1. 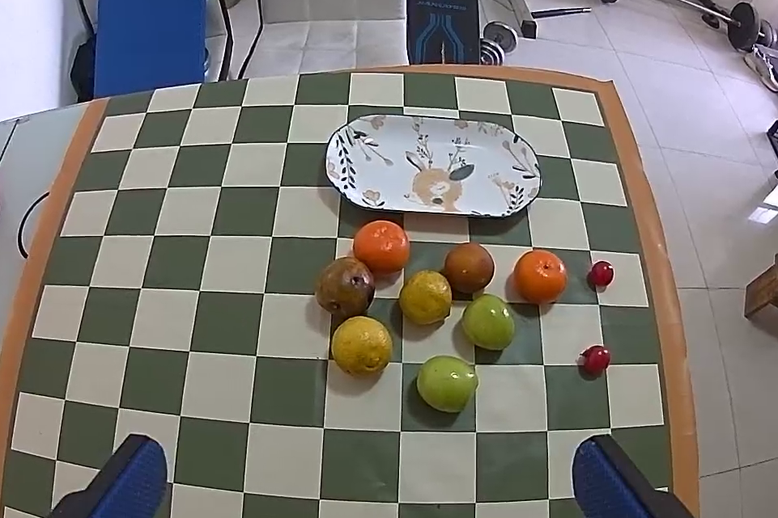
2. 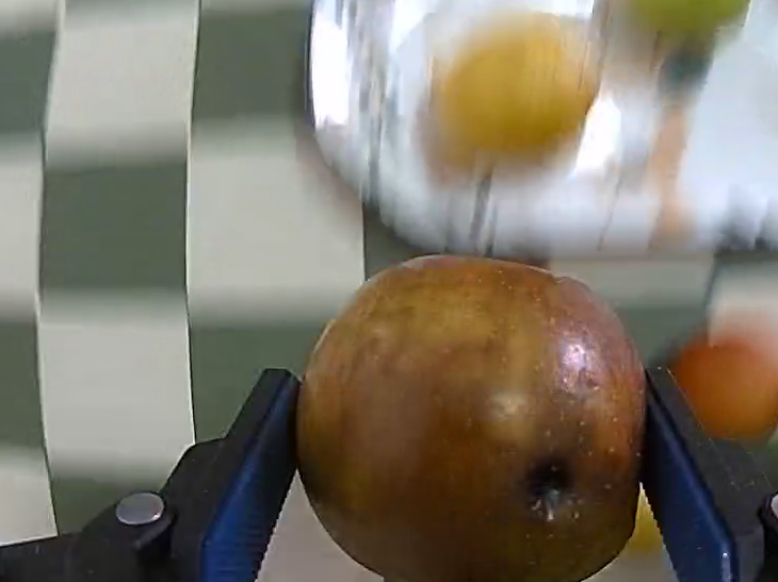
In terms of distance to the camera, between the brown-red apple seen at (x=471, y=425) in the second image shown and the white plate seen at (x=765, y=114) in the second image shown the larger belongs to the white plate.
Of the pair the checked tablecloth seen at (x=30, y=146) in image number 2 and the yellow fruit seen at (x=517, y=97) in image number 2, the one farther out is the checked tablecloth.
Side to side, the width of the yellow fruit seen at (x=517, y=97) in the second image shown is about 6.8 centimetres.
